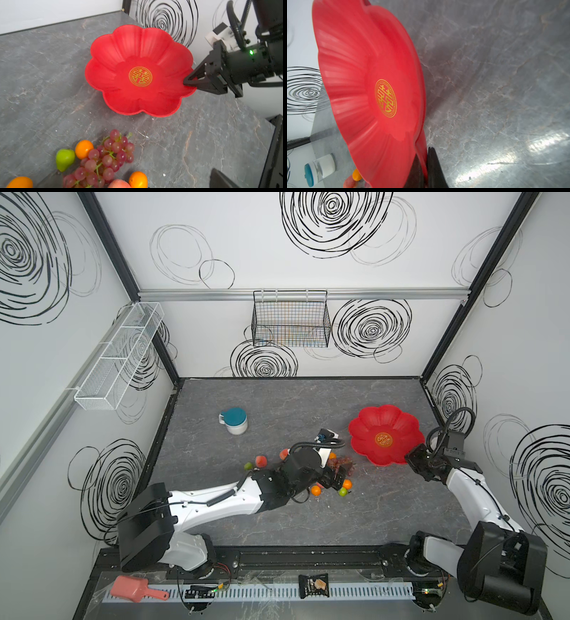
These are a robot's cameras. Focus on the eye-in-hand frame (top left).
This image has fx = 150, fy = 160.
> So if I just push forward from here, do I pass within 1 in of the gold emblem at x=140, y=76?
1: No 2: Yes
1
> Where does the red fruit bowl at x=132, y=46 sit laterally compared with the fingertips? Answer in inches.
Left 0.3 in.
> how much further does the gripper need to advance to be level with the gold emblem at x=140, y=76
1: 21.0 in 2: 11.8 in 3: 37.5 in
2
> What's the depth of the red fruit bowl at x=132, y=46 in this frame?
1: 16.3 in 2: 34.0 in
1
